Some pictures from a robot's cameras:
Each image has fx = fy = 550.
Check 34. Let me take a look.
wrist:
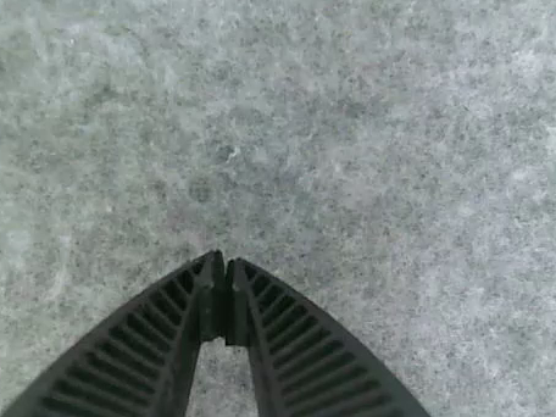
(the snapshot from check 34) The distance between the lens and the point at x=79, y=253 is 13 centimetres.
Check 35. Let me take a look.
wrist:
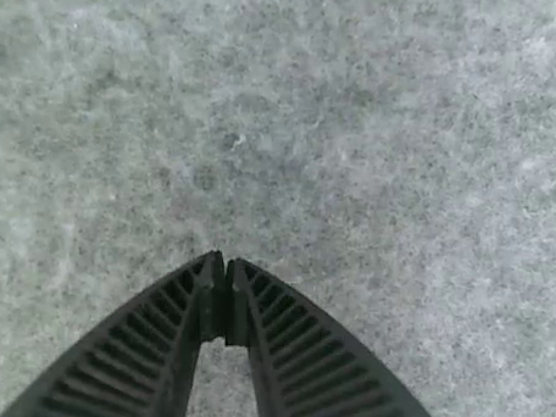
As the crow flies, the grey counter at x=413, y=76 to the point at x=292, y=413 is 10 centimetres.
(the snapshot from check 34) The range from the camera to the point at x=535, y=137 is 15 centimetres.
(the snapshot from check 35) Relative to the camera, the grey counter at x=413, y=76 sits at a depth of 14 centimetres.
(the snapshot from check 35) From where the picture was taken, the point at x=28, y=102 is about 13 centimetres away.
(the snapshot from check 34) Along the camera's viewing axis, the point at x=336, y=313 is 14 centimetres out.
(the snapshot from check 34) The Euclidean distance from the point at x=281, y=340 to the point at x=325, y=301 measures 4 centimetres.
